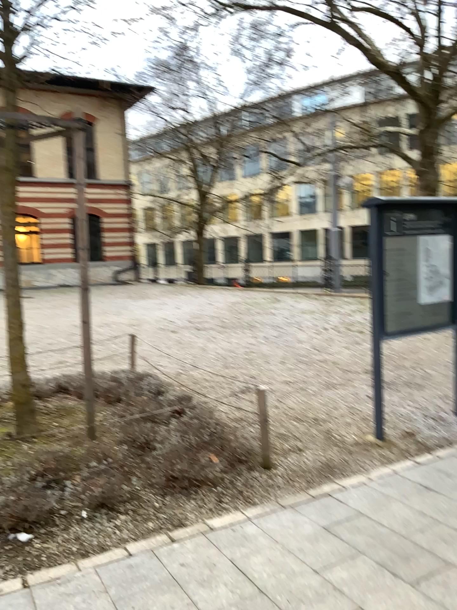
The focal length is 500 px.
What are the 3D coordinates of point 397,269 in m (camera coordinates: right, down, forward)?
(1.41, -0.24, 4.19)

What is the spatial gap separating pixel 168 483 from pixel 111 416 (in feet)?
3.26

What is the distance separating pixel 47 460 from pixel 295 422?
2224 millimetres

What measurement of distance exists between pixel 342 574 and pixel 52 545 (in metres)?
1.49

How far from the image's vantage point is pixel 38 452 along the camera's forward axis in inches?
135

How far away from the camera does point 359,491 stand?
322 cm

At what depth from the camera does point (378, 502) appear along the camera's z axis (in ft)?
10.0

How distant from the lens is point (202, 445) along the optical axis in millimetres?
3811

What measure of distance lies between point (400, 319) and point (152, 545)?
265 cm

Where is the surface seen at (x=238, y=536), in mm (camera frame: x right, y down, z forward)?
(57, 1282, 2723)

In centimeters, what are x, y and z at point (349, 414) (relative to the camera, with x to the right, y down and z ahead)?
(115, 109, 473)

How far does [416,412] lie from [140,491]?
276cm

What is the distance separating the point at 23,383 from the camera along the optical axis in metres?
4.08

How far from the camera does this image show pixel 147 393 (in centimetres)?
472

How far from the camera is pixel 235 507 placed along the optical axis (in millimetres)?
3072

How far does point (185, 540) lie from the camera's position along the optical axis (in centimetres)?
270

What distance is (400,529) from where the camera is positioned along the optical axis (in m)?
2.76
